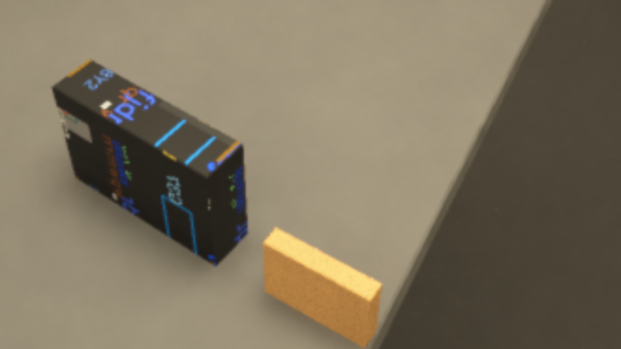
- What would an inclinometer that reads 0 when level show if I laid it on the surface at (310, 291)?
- 90°.
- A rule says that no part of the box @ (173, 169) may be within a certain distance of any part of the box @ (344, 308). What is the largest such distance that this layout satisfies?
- 3.5cm.
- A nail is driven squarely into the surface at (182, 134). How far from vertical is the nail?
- 0°.
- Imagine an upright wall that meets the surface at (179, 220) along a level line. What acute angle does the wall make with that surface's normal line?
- 90°.
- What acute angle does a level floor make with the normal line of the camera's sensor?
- 49°.
